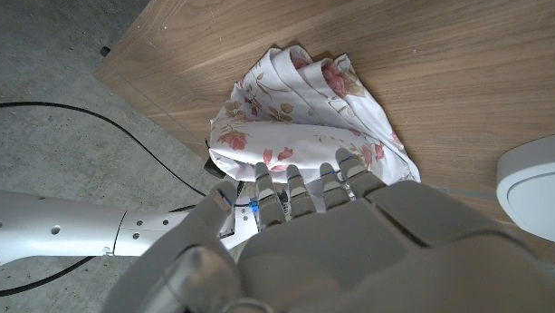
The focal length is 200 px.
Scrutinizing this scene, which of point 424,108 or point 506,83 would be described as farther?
point 424,108

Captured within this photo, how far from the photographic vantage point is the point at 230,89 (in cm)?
45.4

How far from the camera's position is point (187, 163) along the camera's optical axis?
120.7 cm

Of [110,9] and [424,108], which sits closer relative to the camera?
[424,108]

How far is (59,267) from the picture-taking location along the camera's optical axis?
80.1 cm

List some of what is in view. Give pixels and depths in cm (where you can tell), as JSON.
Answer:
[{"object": "speaker", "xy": [535, 171]}, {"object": "cloth", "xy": [306, 108], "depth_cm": 31.9}]

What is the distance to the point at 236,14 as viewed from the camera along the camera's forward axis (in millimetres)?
289

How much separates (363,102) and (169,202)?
115.7cm

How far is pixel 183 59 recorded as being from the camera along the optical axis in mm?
443

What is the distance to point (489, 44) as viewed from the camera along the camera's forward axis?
192 mm

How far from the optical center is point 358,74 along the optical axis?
27.9 cm

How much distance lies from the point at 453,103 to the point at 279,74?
8.79 inches

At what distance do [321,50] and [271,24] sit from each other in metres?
0.076

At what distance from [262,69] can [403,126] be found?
232 millimetres

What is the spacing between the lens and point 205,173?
1.282 metres

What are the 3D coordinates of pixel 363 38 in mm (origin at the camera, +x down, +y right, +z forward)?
(-125, 99, 239)

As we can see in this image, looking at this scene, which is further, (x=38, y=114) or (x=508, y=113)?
(x=38, y=114)

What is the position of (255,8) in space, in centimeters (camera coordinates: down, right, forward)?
(-17.8, -2.9, 27.0)
